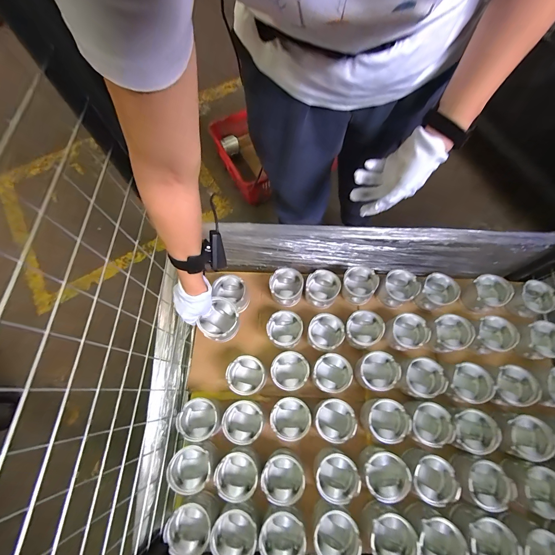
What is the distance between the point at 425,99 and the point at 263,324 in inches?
23.80

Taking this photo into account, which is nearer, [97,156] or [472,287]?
[97,156]

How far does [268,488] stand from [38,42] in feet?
2.604

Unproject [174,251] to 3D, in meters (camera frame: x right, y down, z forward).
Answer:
(-0.160, -0.039, 0.430)

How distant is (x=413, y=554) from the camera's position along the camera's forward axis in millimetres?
496

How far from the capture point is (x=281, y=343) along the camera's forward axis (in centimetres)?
68.1

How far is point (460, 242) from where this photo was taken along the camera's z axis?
0.682 meters

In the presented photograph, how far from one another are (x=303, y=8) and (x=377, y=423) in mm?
725

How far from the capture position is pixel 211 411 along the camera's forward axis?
0.667 metres

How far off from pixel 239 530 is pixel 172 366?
1.249 ft

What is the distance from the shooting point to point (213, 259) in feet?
1.665

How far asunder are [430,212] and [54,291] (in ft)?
5.535

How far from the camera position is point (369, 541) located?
520 mm

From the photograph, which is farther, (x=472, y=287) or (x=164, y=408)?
(x=472, y=287)

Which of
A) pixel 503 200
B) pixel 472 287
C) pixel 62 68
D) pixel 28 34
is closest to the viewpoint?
pixel 28 34

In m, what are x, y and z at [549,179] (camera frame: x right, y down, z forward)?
(0.961, -0.343, 0.939)

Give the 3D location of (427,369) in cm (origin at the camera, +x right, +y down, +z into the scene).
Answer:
(36.4, 22.5, 63.9)

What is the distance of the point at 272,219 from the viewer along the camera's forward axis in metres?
1.308

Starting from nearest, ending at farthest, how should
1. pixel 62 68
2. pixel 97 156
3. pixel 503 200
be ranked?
1. pixel 62 68
2. pixel 97 156
3. pixel 503 200

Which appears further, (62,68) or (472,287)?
(472,287)

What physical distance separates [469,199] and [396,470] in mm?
1119

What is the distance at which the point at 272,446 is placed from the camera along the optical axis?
65.1cm

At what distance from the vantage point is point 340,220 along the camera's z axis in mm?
1037
